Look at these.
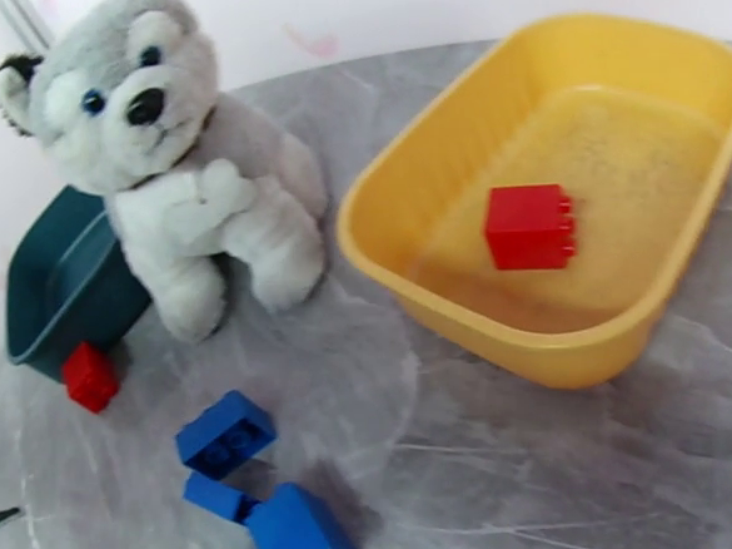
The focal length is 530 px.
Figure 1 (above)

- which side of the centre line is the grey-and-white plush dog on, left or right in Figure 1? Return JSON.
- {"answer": "left"}
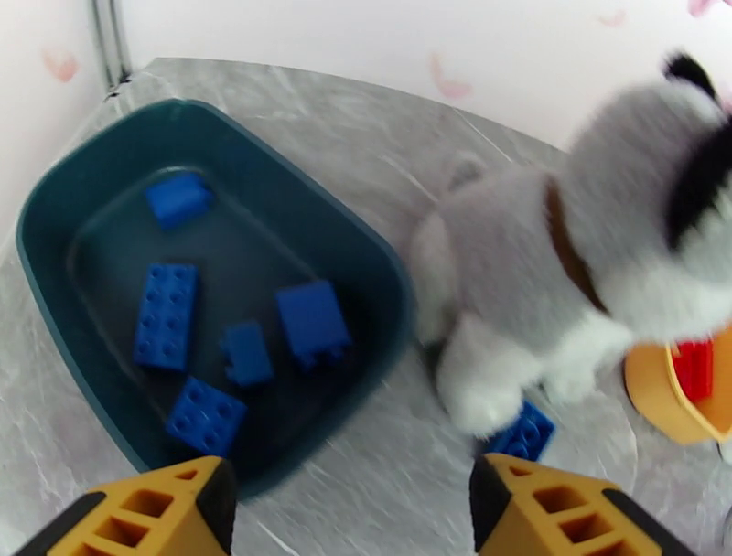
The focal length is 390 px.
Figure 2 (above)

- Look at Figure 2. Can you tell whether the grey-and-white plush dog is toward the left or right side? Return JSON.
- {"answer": "right"}
